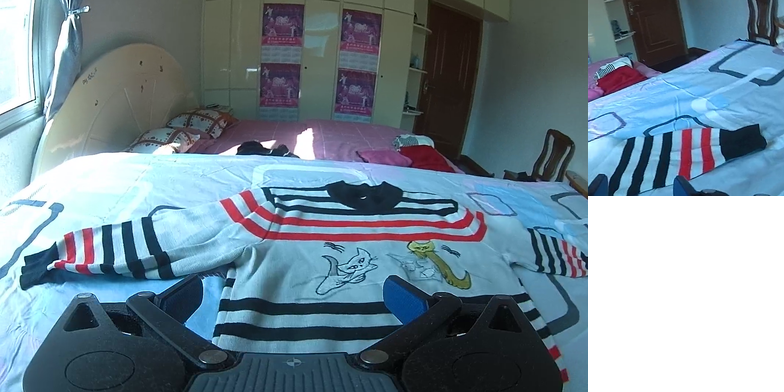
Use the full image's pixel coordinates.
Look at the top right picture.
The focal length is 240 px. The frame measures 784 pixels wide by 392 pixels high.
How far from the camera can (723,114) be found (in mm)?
503

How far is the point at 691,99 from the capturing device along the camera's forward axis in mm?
585

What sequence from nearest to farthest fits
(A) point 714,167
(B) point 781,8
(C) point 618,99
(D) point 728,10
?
1. (A) point 714,167
2. (C) point 618,99
3. (B) point 781,8
4. (D) point 728,10

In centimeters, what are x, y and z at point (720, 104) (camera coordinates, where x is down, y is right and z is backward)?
(1.3, 7.6, -54.2)

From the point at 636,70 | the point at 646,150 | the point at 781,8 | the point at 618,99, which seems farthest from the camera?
the point at 781,8

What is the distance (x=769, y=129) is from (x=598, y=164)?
315mm

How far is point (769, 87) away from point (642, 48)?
122.62 inches

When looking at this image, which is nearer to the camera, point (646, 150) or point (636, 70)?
point (646, 150)

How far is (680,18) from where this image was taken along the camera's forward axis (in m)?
3.685

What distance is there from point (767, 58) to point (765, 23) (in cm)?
188.5

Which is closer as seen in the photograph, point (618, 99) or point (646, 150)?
point (646, 150)

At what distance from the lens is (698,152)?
1.311 feet

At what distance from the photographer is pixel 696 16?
11.495 ft

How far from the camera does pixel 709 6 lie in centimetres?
315.4

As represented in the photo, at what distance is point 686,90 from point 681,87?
35 mm

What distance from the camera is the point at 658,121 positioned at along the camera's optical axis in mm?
515

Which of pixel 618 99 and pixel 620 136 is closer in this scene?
pixel 620 136

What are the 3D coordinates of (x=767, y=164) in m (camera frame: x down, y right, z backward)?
(0.097, 0.128, -0.354)

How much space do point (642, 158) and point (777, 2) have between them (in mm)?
2330

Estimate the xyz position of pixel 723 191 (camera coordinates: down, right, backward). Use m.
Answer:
(0.126, 0.056, -0.322)

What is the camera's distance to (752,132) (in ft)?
1.358

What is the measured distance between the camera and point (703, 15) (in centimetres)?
337.4

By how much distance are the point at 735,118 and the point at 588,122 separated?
34.5 centimetres
